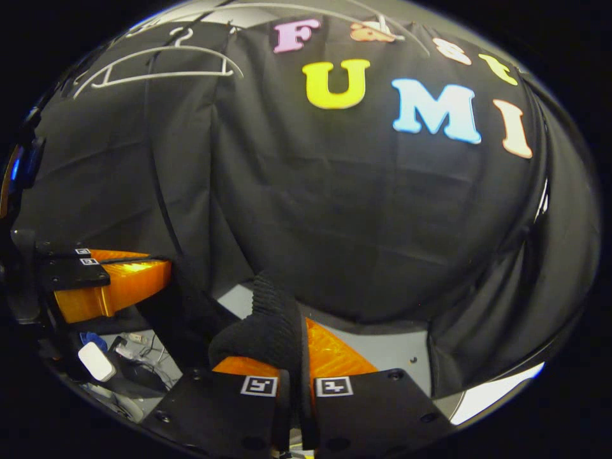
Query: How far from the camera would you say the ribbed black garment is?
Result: 10.7 cm
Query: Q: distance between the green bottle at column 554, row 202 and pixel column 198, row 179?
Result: I don't see the green bottle anywhere in the frame.
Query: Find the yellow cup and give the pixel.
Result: I don't see the yellow cup anywhere in the frame.
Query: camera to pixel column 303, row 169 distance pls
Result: 80.6 cm
